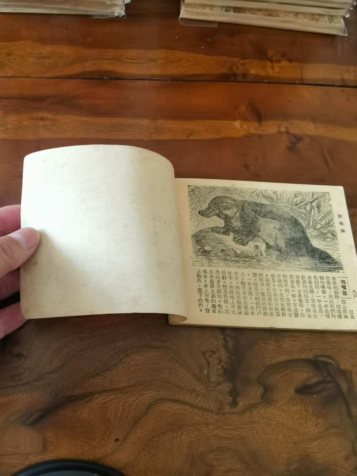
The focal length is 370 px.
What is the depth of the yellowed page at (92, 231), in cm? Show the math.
Opposite edges: (102, 144), (102, 314)
Real size ≈ 11.4 cm
Apparent size = 314 - 144 = 170 px
Depth = focal length · real size / apparent size = 370 · 11.4 / 170 = 24.8 cm
